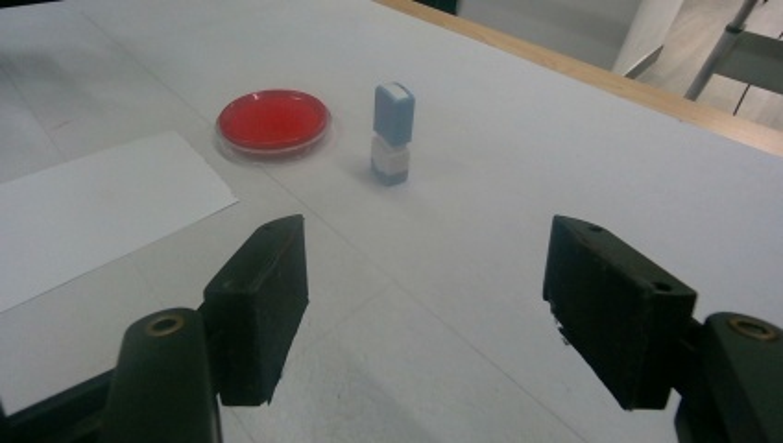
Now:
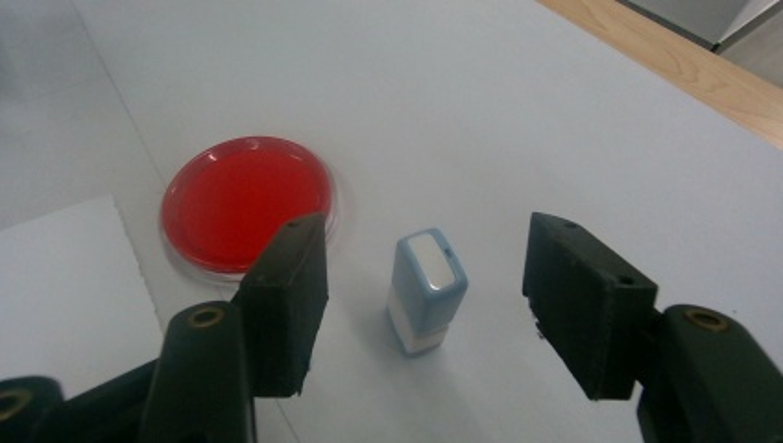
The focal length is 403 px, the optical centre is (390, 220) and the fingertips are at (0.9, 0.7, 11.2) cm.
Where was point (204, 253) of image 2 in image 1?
[251, 142]
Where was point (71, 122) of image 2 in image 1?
[137, 98]
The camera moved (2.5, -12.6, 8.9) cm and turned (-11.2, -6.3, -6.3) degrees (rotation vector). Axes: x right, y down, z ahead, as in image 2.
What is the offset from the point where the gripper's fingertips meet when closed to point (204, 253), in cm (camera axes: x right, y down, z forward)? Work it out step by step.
Same point in image 1: (251, 142)
Lens distortion: small
With the camera's turn undone = (251, 142) rotated by (11.2, 6.3, 6.3) degrees = (306, 47)
Parallax in y = 47 − 253 = -206 px
Pixels from centre = 47 − 220 = -173 px
Depth = (focal length × move down − pixels from centre × move ahead) / parallax = (403 × (-12.6) − (-173) × 8.9) / (-206) = (-5077.8 − (-1539.7)) / (-206) = -3538.1 / (-206) = 17.2 cm
Right of the camera = (x − centre x) × depth / focal length = (204 − 390) × 17.2 / 403 = -7.9 cm
Down from the camera = (y − centre y) × depth / focal length = (253 − 220) × 17.2 / 403 = 1.4 cm
Offset = (right, down, depth) − fingertips = (-7.9, 1.4, 17.2) − (0.9, 0.7, 11.2) = (-8.8, 0.7, 6.0) cm
Would closing now pinch that exact spot? no
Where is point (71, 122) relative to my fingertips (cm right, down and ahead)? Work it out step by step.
Same point in image 1: (137, 98)
Lens distortion: small
With the camera's turn undone = (137, 98) rotated by (11.2, 6.3, 6.3) degrees = (196, -10)
Parallax in y = -10 − 122 = -132 px
Pixels from centre = -10 − 220 = -230 px
Depth = (focal length × move down − pixels from centre × move ahead) / parallax = (403 × (-12.6) − (-230) × 8.9) / (-132) = (-5077.8 − (-2047)) / (-132) = -3030.8 / (-132) = 23.0 cm
Right of the camera ≈ -18.5 cm
Down from the camera ≈ -5.7 cm
Offset = (right, down, depth) − fingertips = (-18.5, -5.7, 23.0) − (0.9, 0.7, 11.2) = (-19.4, -6.4, 11.8) cm
Would closing now pinch that exact spot? no
